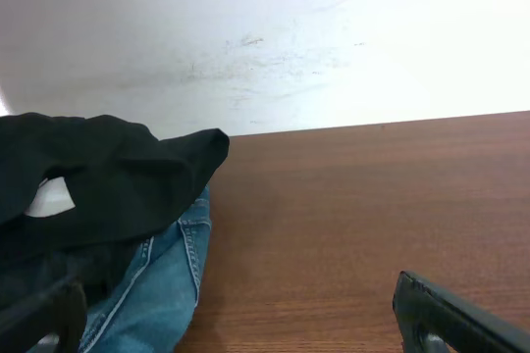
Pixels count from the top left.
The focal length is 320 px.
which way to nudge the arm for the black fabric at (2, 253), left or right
For the black fabric at (2, 253), it's left.
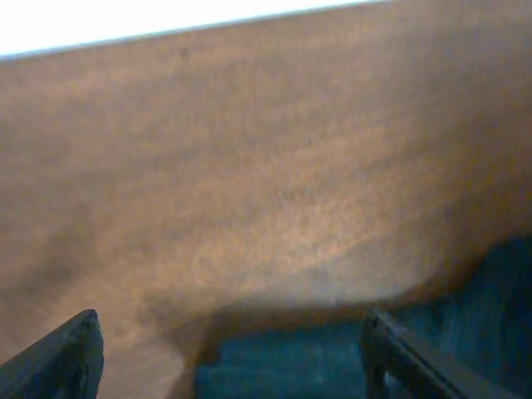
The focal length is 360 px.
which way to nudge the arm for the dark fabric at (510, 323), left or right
For the dark fabric at (510, 323), it's right.
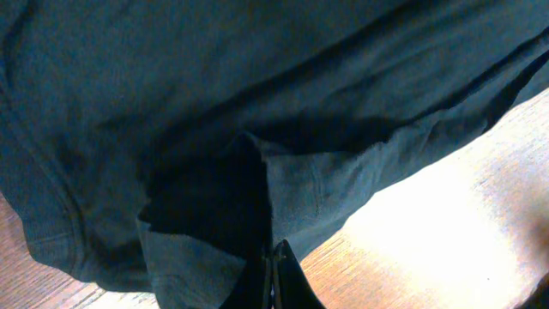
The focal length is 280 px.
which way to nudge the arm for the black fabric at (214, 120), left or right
For the black fabric at (214, 120), it's left.
